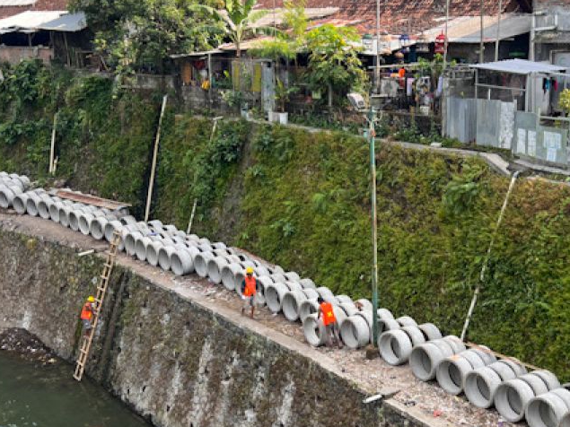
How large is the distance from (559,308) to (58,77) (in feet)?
70.6

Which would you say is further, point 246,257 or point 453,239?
point 246,257

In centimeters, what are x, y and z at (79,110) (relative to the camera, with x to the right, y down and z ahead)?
(-740, -372, 2663)

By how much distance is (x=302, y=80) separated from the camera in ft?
68.3

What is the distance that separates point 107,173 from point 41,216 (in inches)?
98.3

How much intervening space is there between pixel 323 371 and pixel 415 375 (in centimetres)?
166

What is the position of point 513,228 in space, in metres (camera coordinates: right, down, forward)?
(4.49, 0.29, 14.09)

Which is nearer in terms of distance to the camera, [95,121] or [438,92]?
[438,92]

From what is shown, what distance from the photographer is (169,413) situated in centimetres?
1639

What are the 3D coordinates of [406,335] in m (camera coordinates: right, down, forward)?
(2.26, 2.26, 13.50)

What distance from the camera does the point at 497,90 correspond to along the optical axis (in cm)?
1958

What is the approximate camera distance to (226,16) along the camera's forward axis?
23.8 meters

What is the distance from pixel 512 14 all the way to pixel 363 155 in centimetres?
799

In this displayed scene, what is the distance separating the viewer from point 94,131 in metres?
26.0

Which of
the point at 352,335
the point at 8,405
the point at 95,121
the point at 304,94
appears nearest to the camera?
the point at 352,335

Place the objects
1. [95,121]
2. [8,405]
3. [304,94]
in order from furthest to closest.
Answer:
1. [95,121]
2. [304,94]
3. [8,405]

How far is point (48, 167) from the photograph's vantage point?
27008mm

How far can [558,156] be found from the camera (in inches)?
578

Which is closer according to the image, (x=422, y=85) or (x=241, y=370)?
(x=241, y=370)

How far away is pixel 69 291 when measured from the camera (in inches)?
802

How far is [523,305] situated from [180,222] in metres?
11.6

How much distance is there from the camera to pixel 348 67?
19558mm

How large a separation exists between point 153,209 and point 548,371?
14.3m
